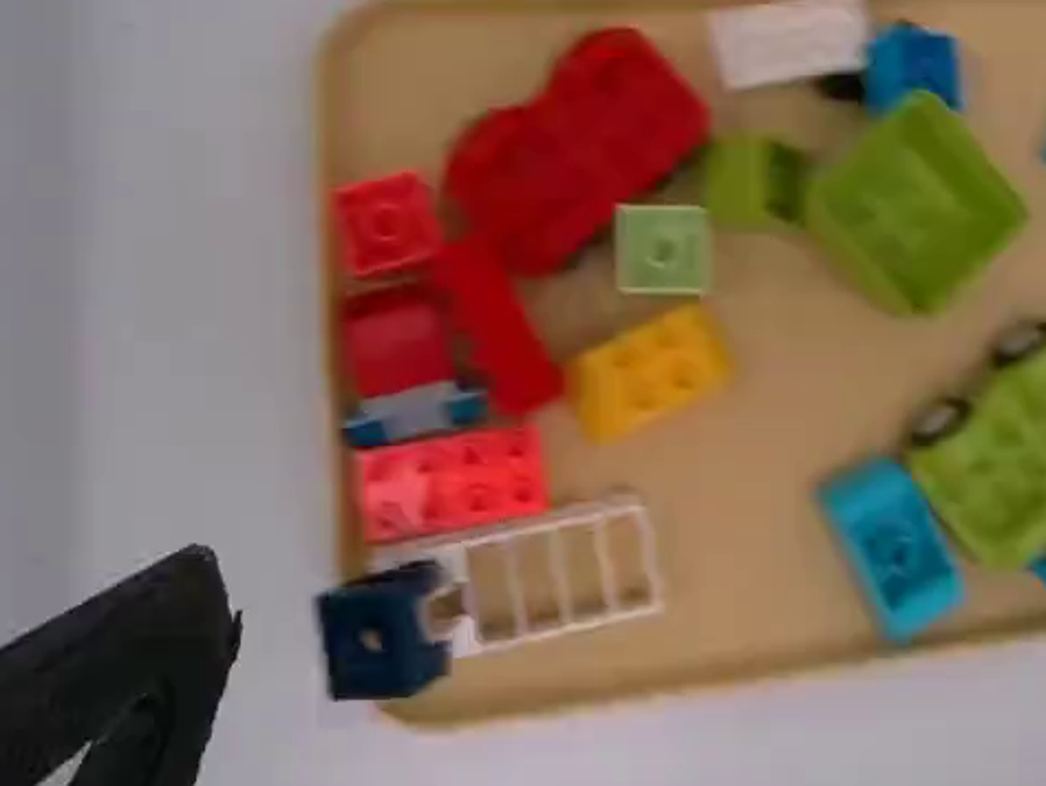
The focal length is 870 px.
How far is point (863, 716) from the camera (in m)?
0.328
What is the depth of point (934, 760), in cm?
33.0
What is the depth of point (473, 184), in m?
0.303
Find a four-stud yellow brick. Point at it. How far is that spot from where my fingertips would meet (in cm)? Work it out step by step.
Where the fingertips would meet: at (652, 590), depth ~ 9.5 cm
Four-stud yellow brick: at (665, 363), depth ~ 31.0 cm
Forward = object depth - fingertip depth = 31.0 - 9.5 = 21.5 cm
Right of the fingertips ~ 0.6 cm
Down from the fingertips ~ -0.4 cm
Distance = sqrt(forward**2 + right**2 + down**2) = sqrt(21.5**2 + 0.6**2 + (-0.4)**2) = 21.5 cm
